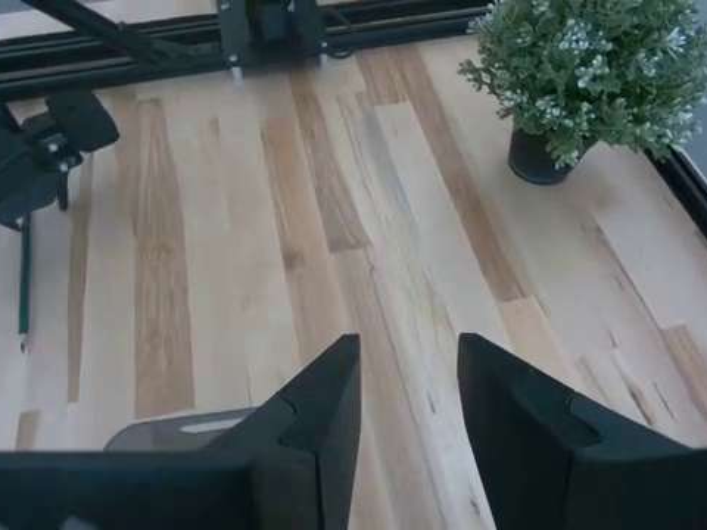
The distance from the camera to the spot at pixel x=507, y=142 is 51.9 cm.
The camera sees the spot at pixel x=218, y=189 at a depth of 48.8 cm.
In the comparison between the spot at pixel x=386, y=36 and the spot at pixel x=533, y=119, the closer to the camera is the spot at pixel x=533, y=119.
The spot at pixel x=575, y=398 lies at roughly 7.2 cm from the camera.
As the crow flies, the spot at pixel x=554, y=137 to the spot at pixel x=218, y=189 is 31.8 cm.
